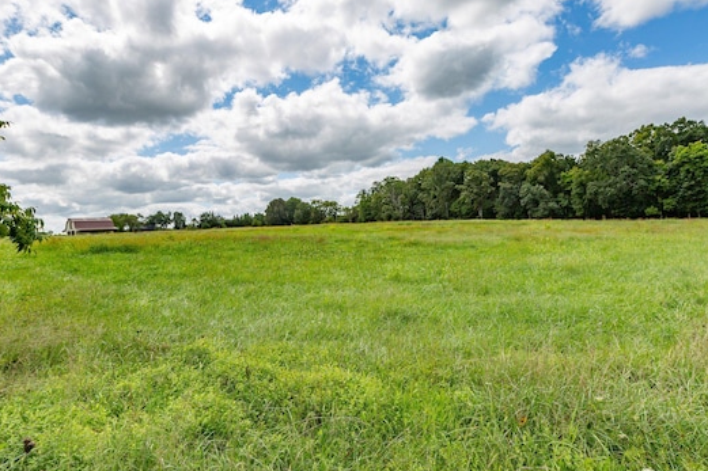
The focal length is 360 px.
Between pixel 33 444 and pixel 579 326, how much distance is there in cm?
674

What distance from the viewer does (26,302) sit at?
772cm

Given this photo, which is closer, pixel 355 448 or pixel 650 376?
pixel 355 448

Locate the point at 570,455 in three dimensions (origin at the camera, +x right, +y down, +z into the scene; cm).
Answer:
(160, 164, 277)

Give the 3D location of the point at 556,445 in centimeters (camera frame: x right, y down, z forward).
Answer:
(157, 163, 289)

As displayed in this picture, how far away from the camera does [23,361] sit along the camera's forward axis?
14.8ft

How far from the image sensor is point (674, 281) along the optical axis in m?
8.30

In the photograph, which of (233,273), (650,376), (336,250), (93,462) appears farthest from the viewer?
(336,250)

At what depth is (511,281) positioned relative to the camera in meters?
9.44

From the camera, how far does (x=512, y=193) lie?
68.3 meters

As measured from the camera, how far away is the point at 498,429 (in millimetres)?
3097

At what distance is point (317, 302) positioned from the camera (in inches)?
307

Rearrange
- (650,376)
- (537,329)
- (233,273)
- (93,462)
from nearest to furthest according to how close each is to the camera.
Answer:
(93,462), (650,376), (537,329), (233,273)

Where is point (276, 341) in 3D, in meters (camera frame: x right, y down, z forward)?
(-1.16, 1.57, 5.35)

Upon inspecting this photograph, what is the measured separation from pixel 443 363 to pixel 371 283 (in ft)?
18.2

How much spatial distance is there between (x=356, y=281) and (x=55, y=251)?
1832cm

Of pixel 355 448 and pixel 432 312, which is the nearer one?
pixel 355 448

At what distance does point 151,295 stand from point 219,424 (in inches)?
263

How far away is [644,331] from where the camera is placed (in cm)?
554

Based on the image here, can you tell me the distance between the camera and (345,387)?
3744mm

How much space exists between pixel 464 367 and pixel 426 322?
203 cm

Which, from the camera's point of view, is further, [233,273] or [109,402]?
[233,273]

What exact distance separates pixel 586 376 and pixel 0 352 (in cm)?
718
